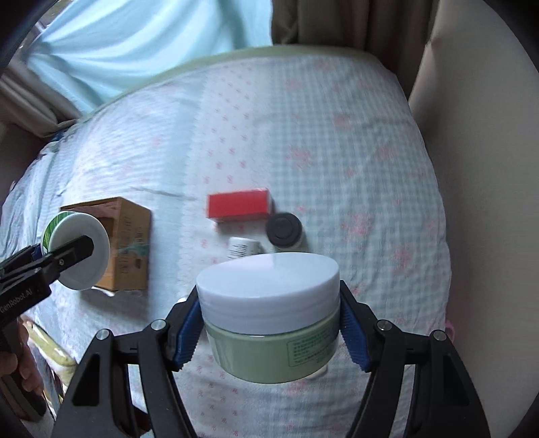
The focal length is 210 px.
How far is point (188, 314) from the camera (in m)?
0.082
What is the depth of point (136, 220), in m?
0.332
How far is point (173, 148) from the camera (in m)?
0.407
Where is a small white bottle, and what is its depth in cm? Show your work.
Pixel: (242, 247)
Edges: (228, 247), (262, 247)
Apparent span = 262 − 228 = 34 px
Physical span ≈ 5.2 cm
Distance from the camera = focal length × physical span ÷ apparent span = 210 × 5.2 ÷ 34 = 32.1 cm
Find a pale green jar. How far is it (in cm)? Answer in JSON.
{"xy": [273, 350], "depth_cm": 7.1}
